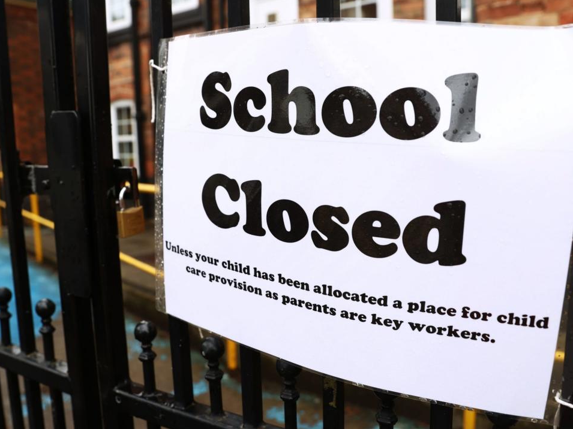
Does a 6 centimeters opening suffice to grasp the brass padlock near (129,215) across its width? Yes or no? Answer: yes
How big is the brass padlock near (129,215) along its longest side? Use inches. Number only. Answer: 2.5
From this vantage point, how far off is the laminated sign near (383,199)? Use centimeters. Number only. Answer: 60.5
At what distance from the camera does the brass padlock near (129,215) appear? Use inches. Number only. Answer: 32.3
